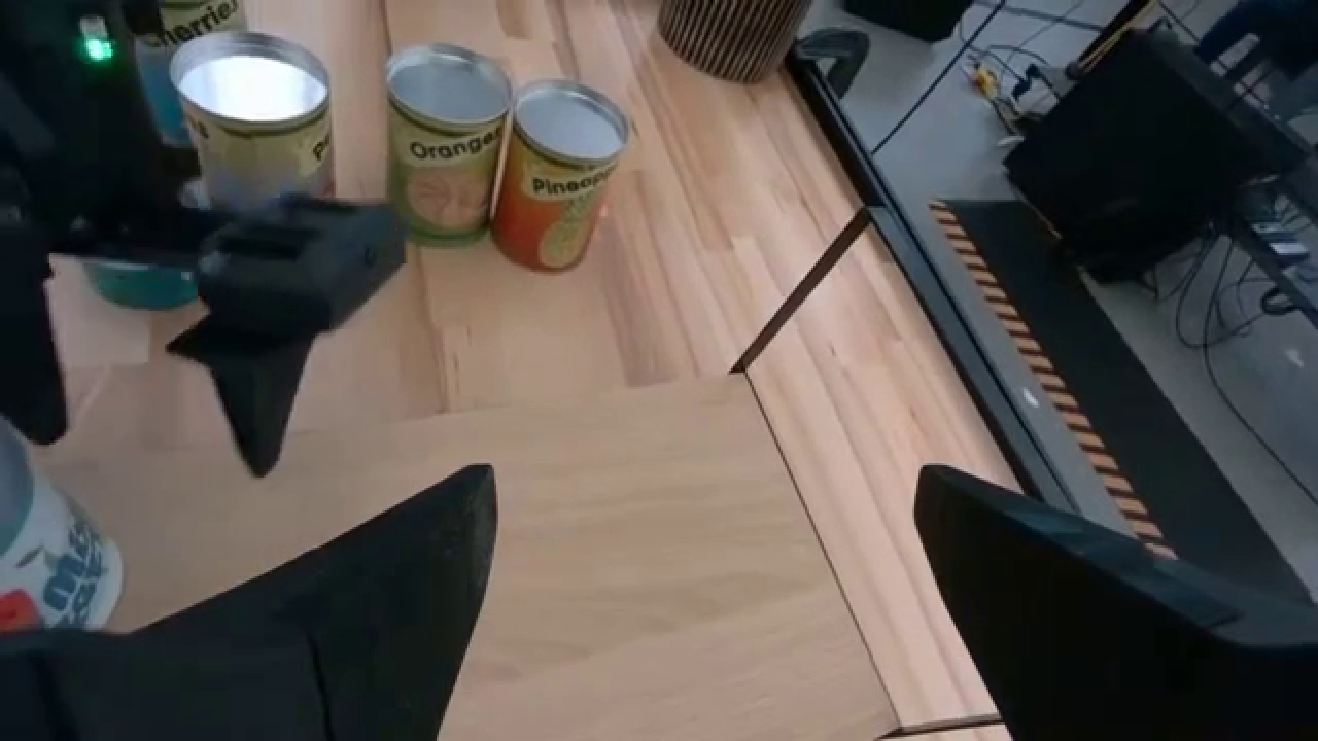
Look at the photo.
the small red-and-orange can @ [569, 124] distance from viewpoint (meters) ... 0.381
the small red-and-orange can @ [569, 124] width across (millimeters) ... 58
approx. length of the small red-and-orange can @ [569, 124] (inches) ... 4.5
